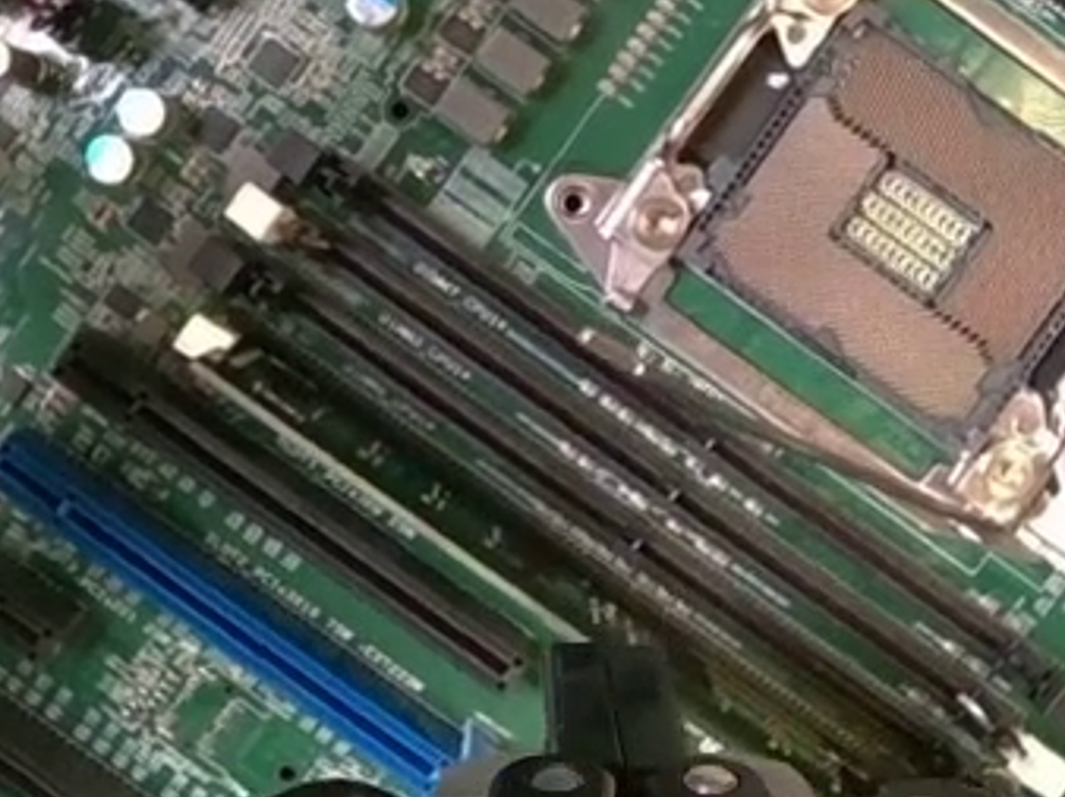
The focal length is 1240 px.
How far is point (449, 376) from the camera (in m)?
0.205
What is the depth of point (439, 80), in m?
0.204
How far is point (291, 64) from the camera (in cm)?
20.5
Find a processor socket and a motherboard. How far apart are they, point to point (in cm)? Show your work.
Processor socket: pixel (896, 222), depth ≈ 20.3 cm
Motherboard: pixel (467, 240), depth ≈ 20.5 cm
Offset across the image ≈ 7.0 cm
Depth offset = 20.5 − 20.3 = 0.2 cm
Total distance = √(offset across the image² + depth offset²) = √(7.0² + 0.2²) = 7.0 cm
